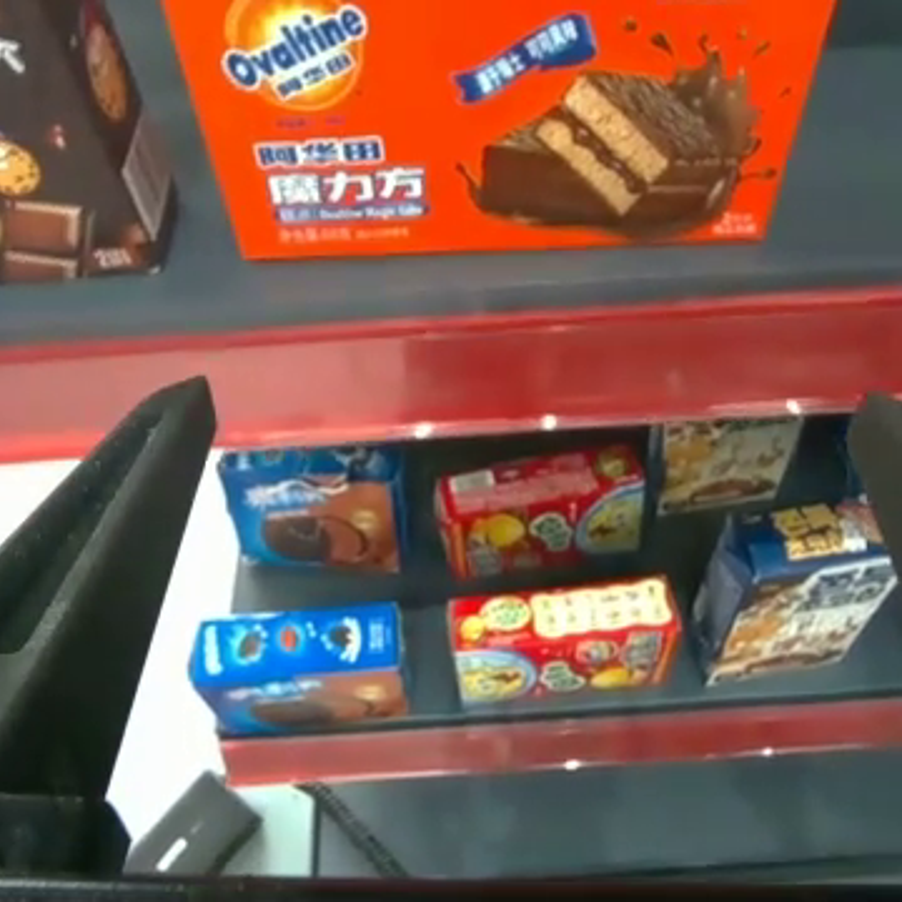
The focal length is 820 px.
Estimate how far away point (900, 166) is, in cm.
29.3
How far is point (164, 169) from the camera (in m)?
0.278
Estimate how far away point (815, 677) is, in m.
0.592
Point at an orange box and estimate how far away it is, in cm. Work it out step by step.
Position in the image: (492, 126)
Opposite edges: (204, 130), (795, 130)
Apparent size = 795 − 204 = 591 px
True size ≈ 17.0 cm
Depth = focal length × true size / apparent size = 820 × 17.0 / 591 = 23.6 cm
